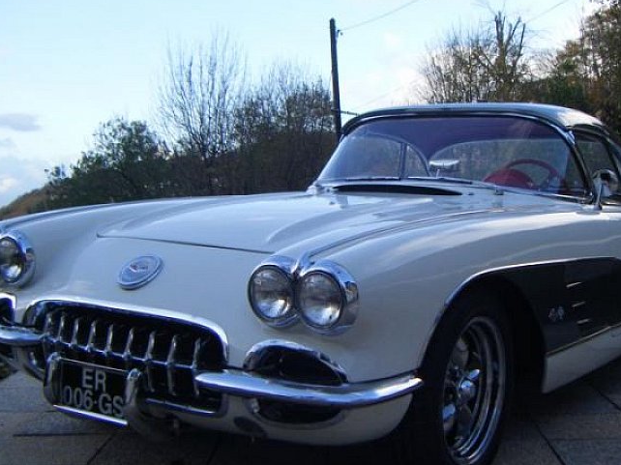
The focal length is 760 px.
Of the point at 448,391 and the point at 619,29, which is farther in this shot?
the point at 619,29

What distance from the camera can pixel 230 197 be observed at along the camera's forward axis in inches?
150

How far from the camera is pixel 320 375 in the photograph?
217 centimetres

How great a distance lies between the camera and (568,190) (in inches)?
142

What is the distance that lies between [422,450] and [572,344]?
100 cm

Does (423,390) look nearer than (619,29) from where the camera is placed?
Yes

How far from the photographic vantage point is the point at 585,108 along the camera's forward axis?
28042mm

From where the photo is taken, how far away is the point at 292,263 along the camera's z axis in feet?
7.22

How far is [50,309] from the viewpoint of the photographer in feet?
8.81

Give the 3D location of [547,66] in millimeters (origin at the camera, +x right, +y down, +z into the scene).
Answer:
(9807, -6901, 31331)

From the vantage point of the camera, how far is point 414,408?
2.33 m

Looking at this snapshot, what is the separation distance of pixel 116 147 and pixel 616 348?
20.5m

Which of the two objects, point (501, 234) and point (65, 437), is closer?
point (501, 234)

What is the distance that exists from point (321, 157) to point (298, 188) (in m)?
1.19

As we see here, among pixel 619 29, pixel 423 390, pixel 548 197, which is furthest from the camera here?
pixel 619 29

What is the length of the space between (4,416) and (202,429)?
1537mm

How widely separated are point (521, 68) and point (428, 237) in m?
27.5

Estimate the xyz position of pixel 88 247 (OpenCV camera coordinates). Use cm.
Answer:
(-84, 6, 295)

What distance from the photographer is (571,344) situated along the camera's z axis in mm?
3034

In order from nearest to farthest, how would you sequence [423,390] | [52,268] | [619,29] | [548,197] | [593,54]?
[423,390], [52,268], [548,197], [619,29], [593,54]

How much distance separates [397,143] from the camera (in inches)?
151

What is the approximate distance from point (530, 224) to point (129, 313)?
1.54 m

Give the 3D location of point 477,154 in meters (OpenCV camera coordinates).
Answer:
(0.80, -0.37, 3.62)
